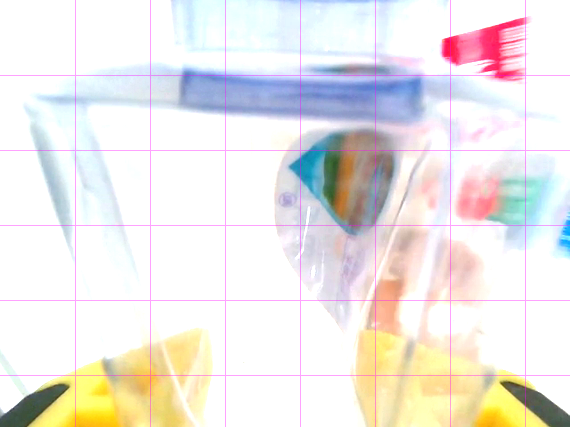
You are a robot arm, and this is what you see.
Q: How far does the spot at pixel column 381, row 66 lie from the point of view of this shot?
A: 19.0cm.
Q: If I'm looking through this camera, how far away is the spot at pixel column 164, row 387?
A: 6.3cm.
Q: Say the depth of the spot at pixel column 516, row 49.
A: 15.0cm.
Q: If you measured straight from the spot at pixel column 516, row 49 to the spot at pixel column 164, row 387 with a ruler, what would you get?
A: 18.3cm.
